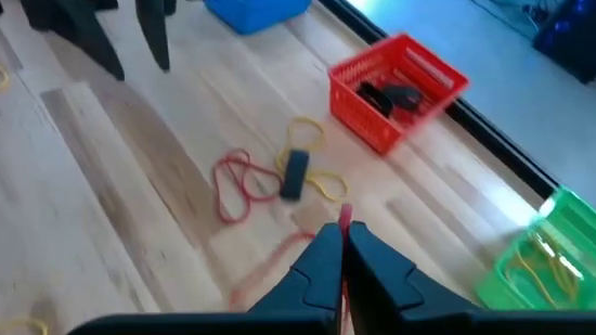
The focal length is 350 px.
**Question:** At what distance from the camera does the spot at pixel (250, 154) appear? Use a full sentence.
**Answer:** From the viewpoint of this photo, the spot at pixel (250, 154) is 14.5 inches away.

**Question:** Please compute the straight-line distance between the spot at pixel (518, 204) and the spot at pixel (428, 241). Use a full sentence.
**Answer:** The Euclidean distance from the spot at pixel (518, 204) to the spot at pixel (428, 241) measures 5.4 inches.

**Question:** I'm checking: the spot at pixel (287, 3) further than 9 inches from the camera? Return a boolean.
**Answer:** True

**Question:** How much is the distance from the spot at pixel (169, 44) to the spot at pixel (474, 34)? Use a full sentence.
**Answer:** A straight line from the spot at pixel (169, 44) to the spot at pixel (474, 34) would be 97.6 inches long.

